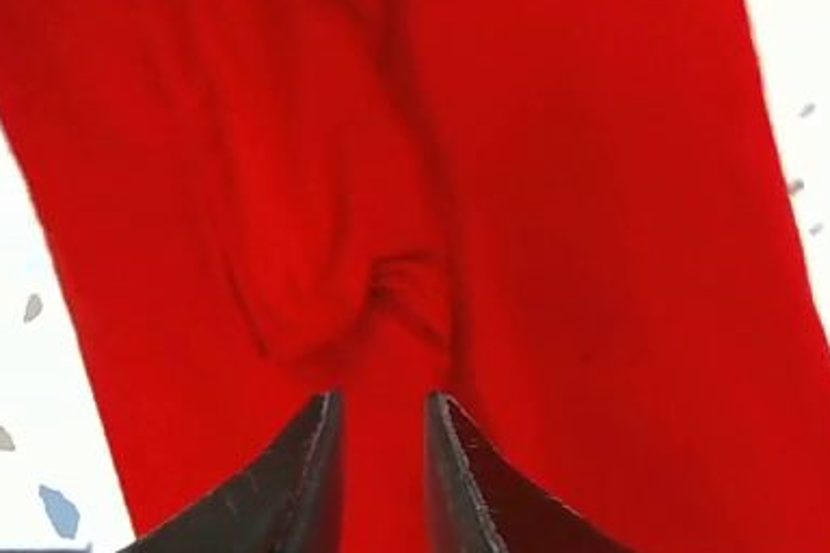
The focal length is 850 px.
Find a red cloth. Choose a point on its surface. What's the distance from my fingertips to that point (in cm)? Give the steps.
Where the fingertips would meet: at (381, 414), depth ~ 14.9 cm
Red cloth: at (375, 81), depth ~ 22.8 cm
Forward = object depth - fingertip depth = 22.8 - 14.9 = 7.9 cm
Right of the fingertips ~ -0.2 cm
Down from the fingertips ~ -8.0 cm
Total distance = sqrt(forward**2 + right**2 + down**2) = sqrt(7.9**2 + (-0.2)**2 + (-8.0)**2) = 11.2 cm
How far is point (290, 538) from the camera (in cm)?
8.5
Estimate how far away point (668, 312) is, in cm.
22.4
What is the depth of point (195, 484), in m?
0.255
